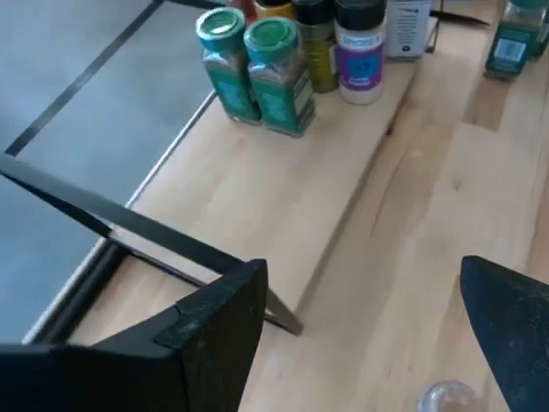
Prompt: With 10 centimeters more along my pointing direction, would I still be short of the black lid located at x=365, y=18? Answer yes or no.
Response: yes

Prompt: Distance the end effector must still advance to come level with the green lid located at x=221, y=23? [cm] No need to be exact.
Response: Looks like 25 centimeters.

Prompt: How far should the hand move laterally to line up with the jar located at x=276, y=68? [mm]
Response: 53 millimeters to the left, more or less.

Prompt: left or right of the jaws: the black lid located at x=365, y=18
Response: Right, I think.

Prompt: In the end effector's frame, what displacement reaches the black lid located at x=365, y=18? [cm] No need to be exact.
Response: Move the gripper 2 centimeters to the right, 10 centimeters up and 25 centimeters forward.

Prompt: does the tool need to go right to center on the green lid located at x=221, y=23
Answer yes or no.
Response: no

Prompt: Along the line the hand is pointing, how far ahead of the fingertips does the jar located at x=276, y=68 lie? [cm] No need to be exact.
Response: 24 centimeters more.

